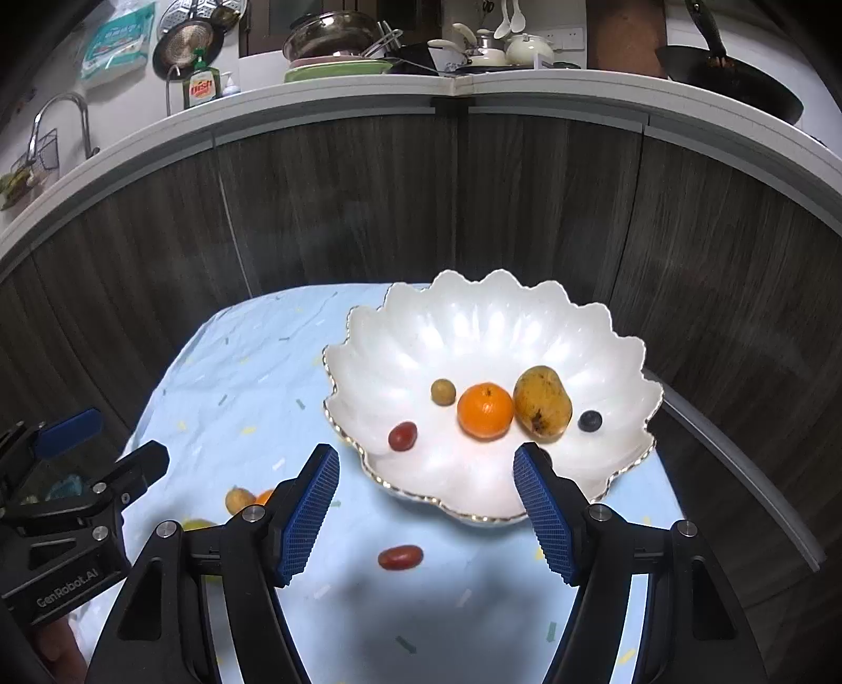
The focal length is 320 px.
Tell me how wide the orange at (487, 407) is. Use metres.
0.046 metres.
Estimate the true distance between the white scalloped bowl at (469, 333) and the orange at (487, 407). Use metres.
0.131 metres.
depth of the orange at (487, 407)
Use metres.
0.249 metres.
